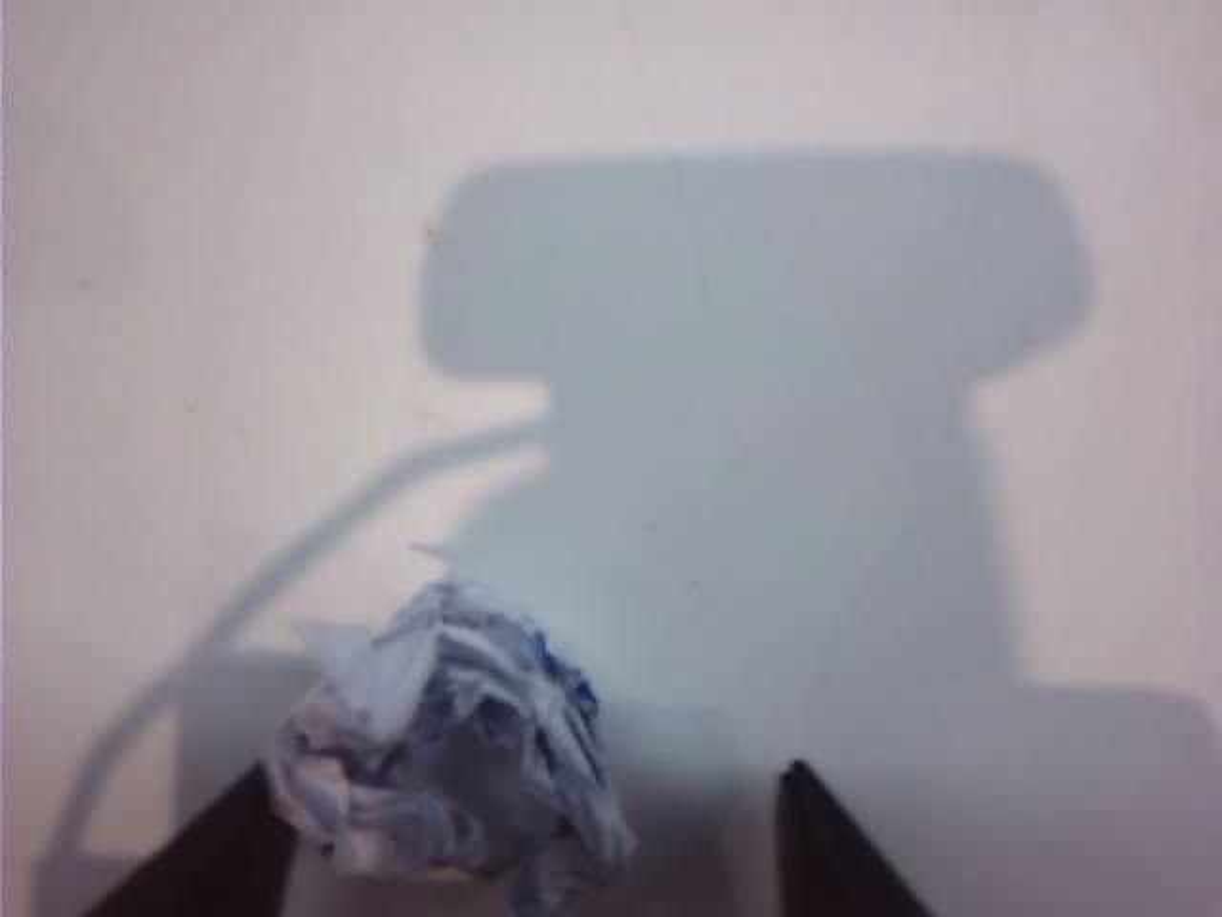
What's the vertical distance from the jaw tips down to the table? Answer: The tips are 2.1 centimeters up.
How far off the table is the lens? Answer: It's 11.5 centimeters up.
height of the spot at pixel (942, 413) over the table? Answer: Its height is 0.0 centimeters.
